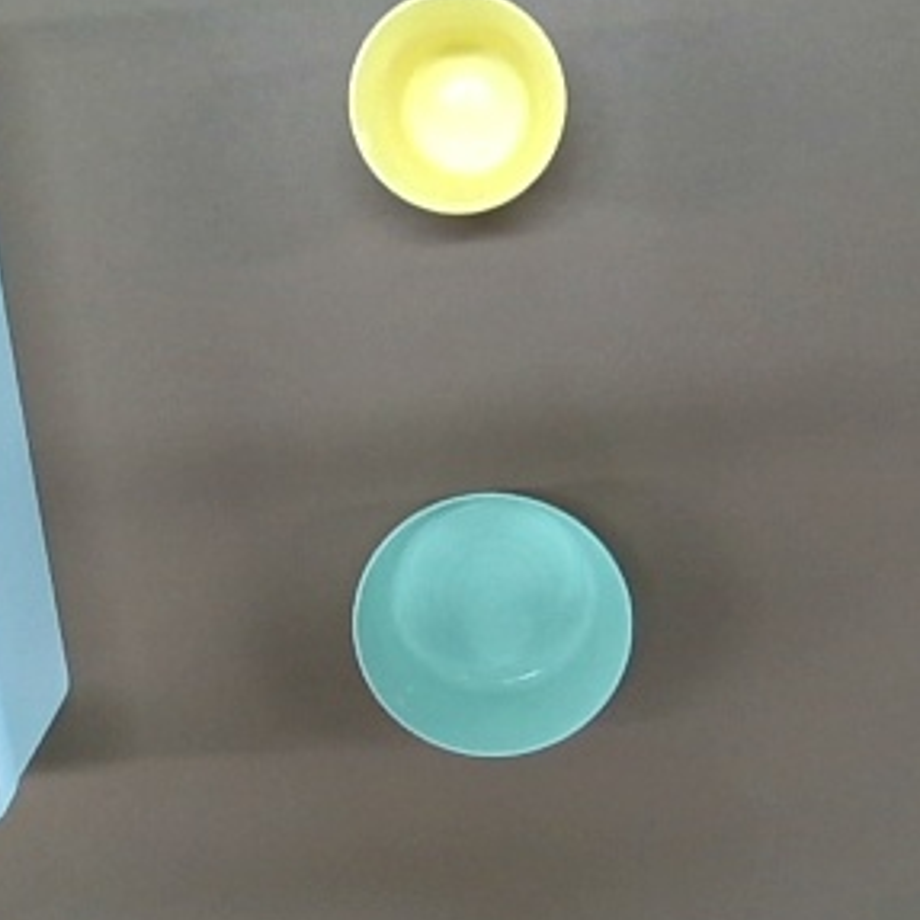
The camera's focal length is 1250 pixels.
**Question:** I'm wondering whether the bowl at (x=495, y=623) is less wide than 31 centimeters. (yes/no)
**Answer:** Yes

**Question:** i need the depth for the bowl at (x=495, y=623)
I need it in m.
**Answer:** 0.579 meters

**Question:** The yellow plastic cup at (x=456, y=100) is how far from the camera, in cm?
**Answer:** 51.1 centimeters

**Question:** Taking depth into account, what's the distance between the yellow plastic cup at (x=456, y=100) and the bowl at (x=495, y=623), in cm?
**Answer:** 23.2 centimeters

